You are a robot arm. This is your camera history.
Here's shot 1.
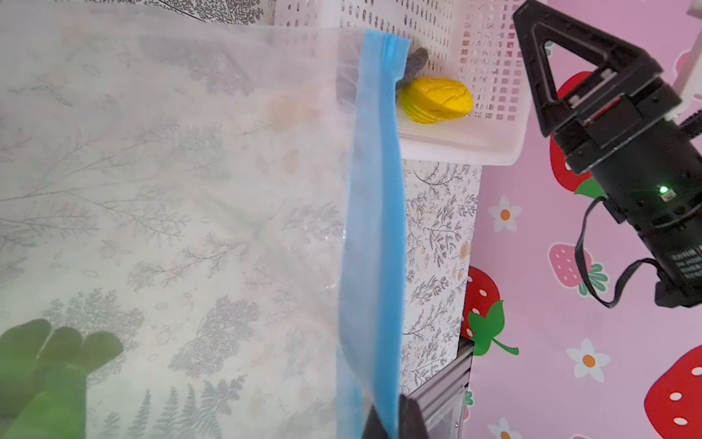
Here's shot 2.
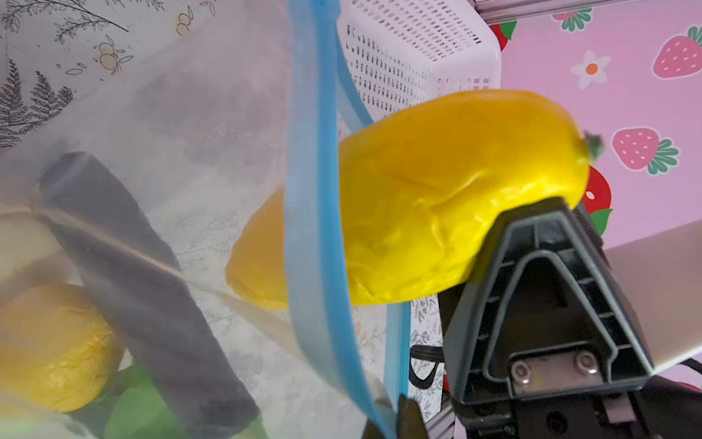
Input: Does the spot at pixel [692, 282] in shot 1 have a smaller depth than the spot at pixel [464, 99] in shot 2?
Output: no
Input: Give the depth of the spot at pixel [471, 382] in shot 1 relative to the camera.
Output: 77.0 centimeters
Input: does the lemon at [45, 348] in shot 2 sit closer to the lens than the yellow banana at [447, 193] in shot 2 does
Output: no
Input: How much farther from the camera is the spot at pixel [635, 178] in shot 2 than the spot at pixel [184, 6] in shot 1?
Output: 33.4 centimeters
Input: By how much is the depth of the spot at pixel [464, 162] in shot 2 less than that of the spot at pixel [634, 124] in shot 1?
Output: 10.5 centimeters
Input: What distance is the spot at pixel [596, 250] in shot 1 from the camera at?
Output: 59.0 centimeters
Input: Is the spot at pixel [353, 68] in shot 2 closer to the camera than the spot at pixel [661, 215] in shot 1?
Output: no
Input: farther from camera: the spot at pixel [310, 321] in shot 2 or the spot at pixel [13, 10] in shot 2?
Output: the spot at pixel [13, 10] in shot 2
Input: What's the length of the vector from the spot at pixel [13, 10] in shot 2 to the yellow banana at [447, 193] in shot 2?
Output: 29.4 centimeters
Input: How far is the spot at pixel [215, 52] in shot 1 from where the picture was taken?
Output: 28.8 centimeters
